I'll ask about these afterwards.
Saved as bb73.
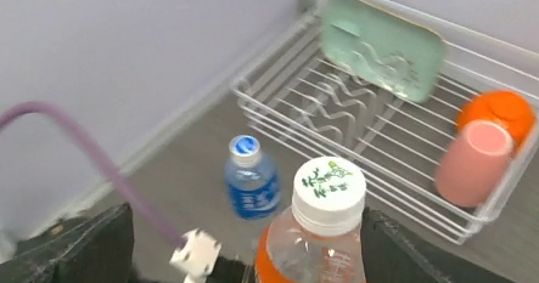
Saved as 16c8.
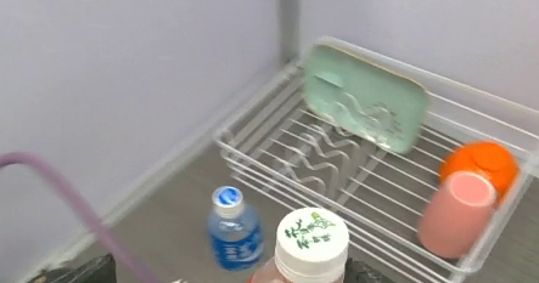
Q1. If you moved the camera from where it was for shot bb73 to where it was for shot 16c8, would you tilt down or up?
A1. up

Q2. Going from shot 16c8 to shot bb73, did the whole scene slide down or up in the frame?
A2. up

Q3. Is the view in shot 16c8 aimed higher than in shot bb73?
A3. yes

